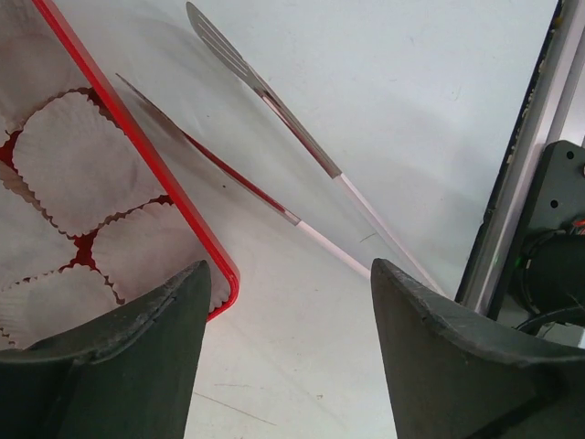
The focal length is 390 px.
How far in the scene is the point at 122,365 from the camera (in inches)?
2.90

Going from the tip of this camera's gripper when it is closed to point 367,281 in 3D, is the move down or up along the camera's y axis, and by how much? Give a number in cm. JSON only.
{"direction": "down", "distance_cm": 2.7}

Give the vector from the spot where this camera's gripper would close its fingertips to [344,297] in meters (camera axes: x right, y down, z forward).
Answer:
(0.039, 0.039, 0.135)

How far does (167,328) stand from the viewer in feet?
0.327

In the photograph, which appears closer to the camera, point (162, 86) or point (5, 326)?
point (5, 326)

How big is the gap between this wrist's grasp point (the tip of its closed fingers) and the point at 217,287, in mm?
126

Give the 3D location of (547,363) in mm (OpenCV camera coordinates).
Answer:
(30, 17, 46)

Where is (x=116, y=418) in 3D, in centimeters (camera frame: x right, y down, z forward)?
(-3.2, 3.7, 7.2)

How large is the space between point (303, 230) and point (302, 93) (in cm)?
9.9

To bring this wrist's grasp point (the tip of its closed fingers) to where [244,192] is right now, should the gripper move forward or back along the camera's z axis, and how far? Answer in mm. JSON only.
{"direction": "forward", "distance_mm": 130}

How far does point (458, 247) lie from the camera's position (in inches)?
11.65

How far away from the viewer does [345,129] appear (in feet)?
0.950

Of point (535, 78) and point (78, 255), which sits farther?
point (535, 78)

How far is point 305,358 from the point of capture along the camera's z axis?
28.0 centimetres

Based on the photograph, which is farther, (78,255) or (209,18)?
(209,18)

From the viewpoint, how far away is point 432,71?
0.298 m

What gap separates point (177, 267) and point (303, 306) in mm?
92

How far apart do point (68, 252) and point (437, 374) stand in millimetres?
239

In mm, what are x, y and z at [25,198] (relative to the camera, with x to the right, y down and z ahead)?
(-165, -13, 241)

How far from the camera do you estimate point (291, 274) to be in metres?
0.281

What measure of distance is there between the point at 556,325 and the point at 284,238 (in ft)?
0.690

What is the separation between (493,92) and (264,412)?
0.295m

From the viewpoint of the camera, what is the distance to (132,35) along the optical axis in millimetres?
274

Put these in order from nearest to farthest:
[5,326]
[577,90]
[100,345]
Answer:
1. [100,345]
2. [5,326]
3. [577,90]

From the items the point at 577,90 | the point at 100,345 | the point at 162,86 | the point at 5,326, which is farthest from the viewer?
the point at 577,90

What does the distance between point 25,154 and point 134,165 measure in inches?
2.64

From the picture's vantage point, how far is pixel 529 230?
28.5 cm
